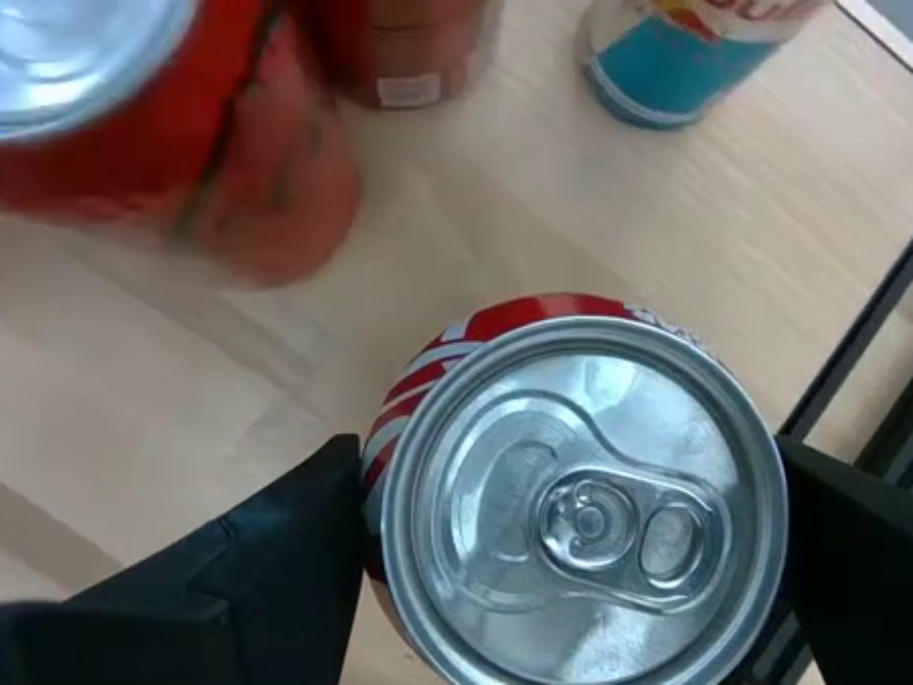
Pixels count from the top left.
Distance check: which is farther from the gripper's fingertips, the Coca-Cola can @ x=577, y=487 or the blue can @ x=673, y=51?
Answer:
blue can
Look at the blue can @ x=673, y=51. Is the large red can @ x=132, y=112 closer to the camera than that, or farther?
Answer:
closer
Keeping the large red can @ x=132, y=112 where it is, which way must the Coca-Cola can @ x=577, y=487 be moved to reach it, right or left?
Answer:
left
